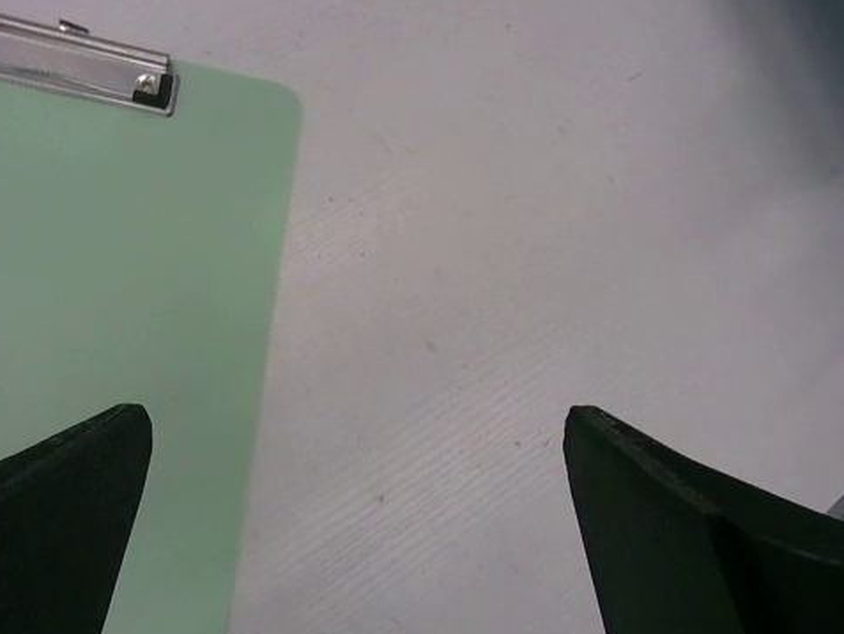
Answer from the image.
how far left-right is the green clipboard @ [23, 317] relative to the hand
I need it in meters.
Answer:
Left by 0.150m.
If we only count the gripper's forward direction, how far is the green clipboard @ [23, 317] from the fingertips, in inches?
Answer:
4.6in.
